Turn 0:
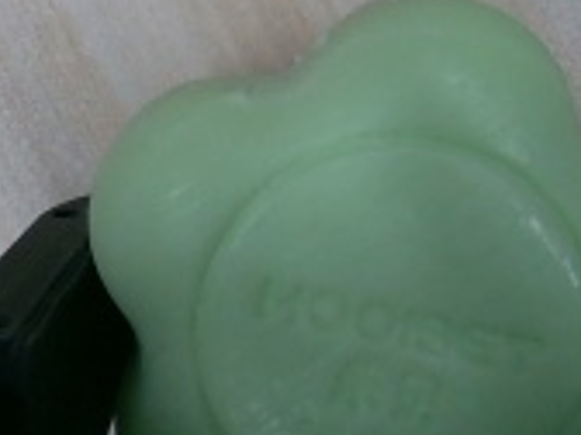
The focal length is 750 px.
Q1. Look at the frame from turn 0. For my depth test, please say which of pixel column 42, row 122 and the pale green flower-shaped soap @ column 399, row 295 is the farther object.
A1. Pixel column 42, row 122.

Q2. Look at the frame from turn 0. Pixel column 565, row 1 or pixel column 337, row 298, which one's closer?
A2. Pixel column 337, row 298.

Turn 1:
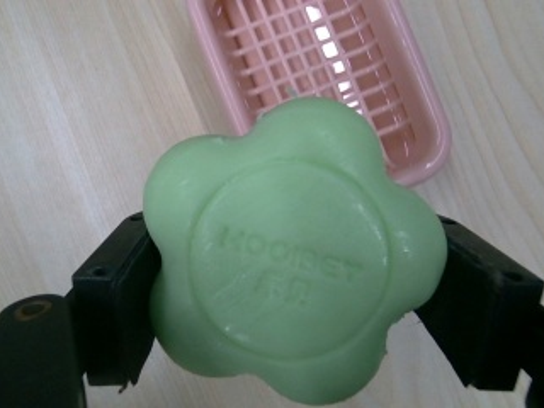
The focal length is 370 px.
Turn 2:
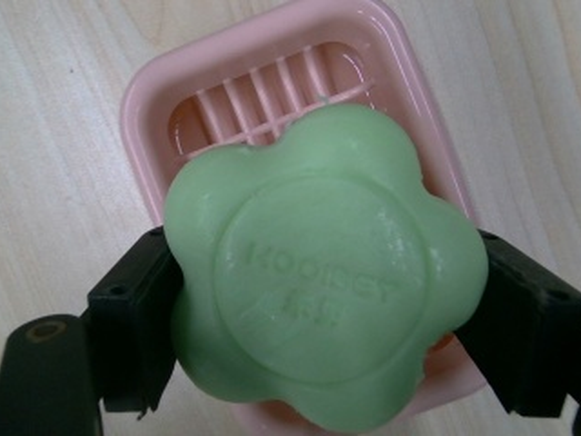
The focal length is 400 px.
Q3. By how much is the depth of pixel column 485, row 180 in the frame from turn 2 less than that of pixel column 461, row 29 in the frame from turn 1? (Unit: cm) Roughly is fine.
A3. 5 cm.

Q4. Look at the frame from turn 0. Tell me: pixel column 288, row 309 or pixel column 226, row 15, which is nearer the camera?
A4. Pixel column 288, row 309.

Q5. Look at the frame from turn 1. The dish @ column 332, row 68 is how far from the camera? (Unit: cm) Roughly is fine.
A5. 17 cm.

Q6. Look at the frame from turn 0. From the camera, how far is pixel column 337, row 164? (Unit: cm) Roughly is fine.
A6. 7 cm.

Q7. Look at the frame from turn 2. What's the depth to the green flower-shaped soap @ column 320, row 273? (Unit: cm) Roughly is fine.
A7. 7 cm.

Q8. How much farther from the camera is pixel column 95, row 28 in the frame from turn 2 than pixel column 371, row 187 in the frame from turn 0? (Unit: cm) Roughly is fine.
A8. 7 cm.

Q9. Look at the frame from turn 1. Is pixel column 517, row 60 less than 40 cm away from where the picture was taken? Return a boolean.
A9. True

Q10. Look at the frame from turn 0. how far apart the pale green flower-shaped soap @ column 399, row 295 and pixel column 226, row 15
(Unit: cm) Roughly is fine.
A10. 5 cm.

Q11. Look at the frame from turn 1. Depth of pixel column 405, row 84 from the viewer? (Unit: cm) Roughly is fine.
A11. 16 cm.

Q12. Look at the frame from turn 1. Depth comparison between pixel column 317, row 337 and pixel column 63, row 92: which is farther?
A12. Pixel column 63, row 92.

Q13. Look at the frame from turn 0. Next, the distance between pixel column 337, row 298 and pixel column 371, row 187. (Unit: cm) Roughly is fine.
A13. 1 cm.

